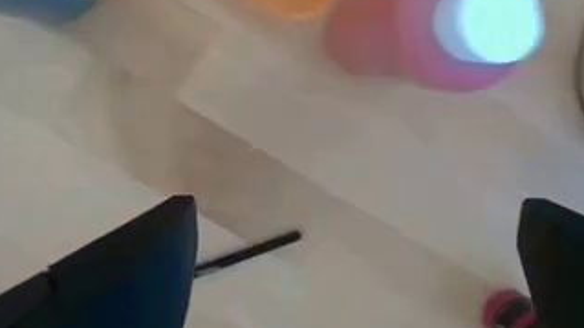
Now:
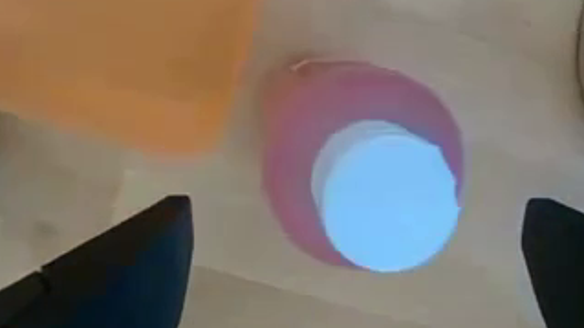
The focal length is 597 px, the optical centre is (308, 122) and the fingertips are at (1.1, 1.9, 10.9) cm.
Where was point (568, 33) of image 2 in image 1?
[575, 35]
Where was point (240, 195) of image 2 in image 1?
[293, 89]
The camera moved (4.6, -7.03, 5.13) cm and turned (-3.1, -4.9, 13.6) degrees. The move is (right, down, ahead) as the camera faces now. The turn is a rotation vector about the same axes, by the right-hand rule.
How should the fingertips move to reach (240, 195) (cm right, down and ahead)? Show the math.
Same point in image 1: (293, 89)
Lens distortion: small
Corrected for the turn = (293, 89) rotated by (3.1, 4.9, -13.6) degrees = (332, 55)
Disparity in y = 55 - 195 = -140 px
Pixels from centre = 55 - 122 = -67 px
Depth = (focal length * move down - pixels from centre * move ahead) / disparity = (597 * (-7.03) - (-67) * 5.13) / (-140) = (-4196.91 - (-343.71)) / (-140) = -3853.2 / (-140) = 27.5 cm
Right of the camera = (x - centre x) * depth / focal length = (240 - 308) * 27.5 / 597 = -3.1 cm
Down from the camera = (y - centre y) * depth / focal length = (195 - 122) * 27.5 / 597 = 3.4 cm
From the fingertips = (right, down, depth) - fingertips = (-3.1, 3.4, 27.5) - (1.1, 1.9, 10.9) = (-4.2, 1.5, 16.6) cm
Between the fingers? no
